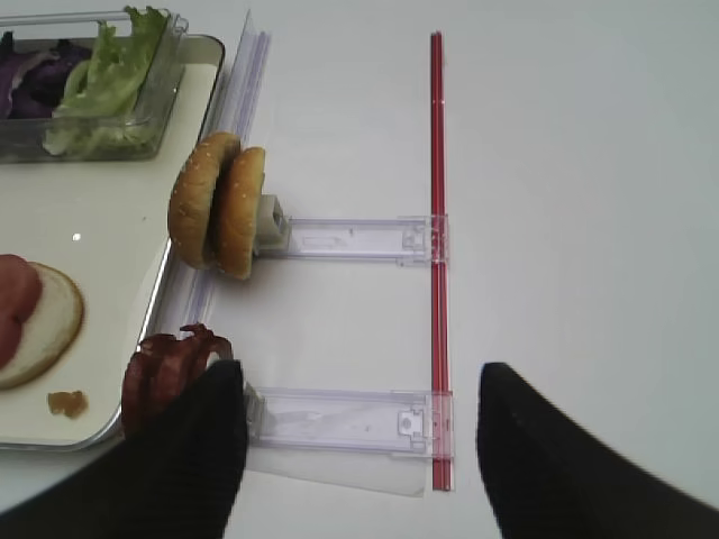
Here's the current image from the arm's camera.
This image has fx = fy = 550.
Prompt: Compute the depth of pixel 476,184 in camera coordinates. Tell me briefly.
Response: Somewhere near 414 mm.

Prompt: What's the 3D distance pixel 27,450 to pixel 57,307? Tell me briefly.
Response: Straight line: 93 mm.

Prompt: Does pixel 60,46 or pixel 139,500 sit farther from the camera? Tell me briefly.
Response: The farther one is pixel 60,46.

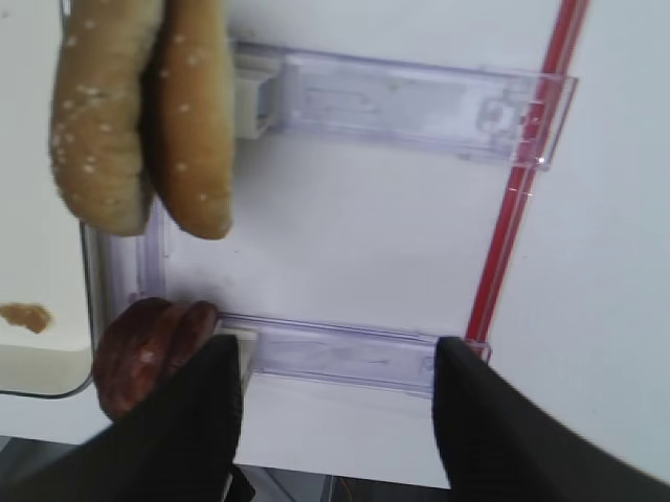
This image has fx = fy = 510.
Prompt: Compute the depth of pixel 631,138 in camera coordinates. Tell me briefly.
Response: Somewhere near 214 mm.

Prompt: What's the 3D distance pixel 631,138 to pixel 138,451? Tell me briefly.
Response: Straight line: 218 mm.

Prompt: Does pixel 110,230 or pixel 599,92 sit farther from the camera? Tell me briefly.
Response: The farther one is pixel 599,92.

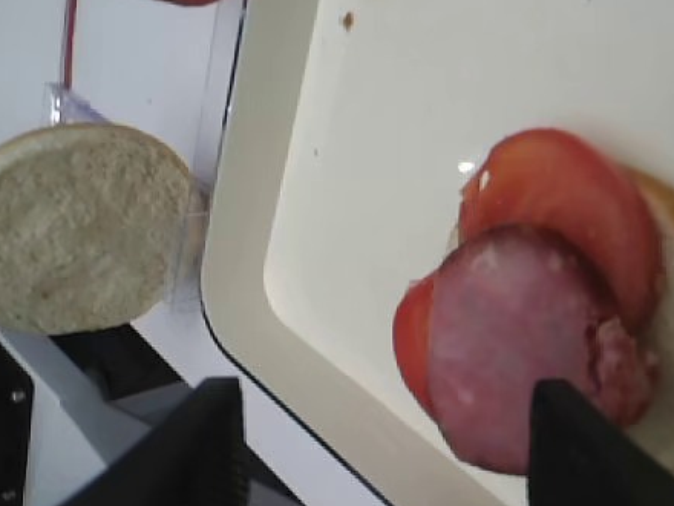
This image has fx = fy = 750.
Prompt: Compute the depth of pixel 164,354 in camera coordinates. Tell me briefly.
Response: Somewhere near 374 mm.

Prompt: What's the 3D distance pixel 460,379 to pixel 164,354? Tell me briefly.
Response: Straight line: 218 mm.

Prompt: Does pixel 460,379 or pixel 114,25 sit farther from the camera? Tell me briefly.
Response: The farther one is pixel 114,25.

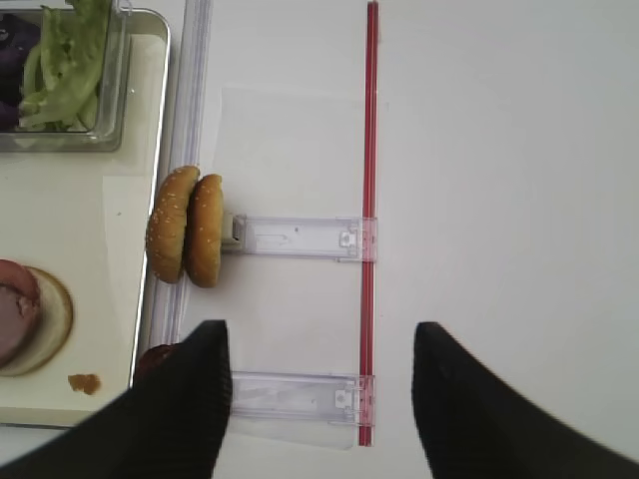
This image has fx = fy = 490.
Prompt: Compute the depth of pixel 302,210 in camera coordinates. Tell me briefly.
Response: Somewhere near 431 mm.

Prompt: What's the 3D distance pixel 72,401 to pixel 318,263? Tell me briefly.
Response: Straight line: 228 mm.

